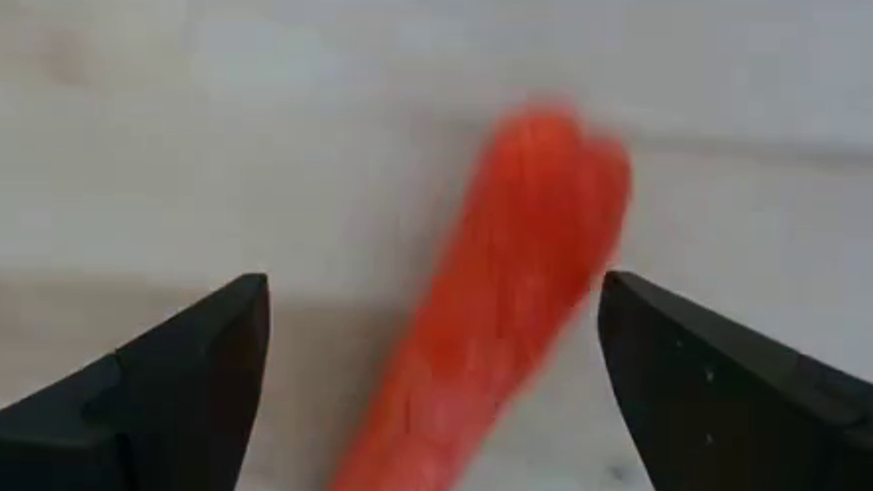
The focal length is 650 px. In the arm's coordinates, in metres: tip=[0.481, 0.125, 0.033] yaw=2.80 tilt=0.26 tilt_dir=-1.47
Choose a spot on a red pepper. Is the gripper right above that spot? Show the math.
Red pepper: pixel (511, 307)
Spot straight below the gripper: (442, 258)
Offset right in the image ≈ 0.015 m
Offset up in the image ≈ -0.009 m
Image right, in the arm's axes = (cos(yaw), sin(yaw)) = (cos(2.80), sin(2.80)) = (-0.942, 0.335)
Image up, in the arm's axes = (-sin(yaw), cos(yaw)) = (-0.335, -0.942)
Move = offset right · image right + offset up · image up = 0.015 · (-0.942, 0.335) + (-0.009) · (-0.335, -0.942) = (-0.011, 0.014) m
New position = tip + move = (0.481, 0.125) + (-0.011, 0.014) = (0.470, 0.139) m
Length of the move = √((-0.011)² + 0.014²) = 0.018 m
Lined up (within 0.02 m)? 0.018 < 0.02, so yes
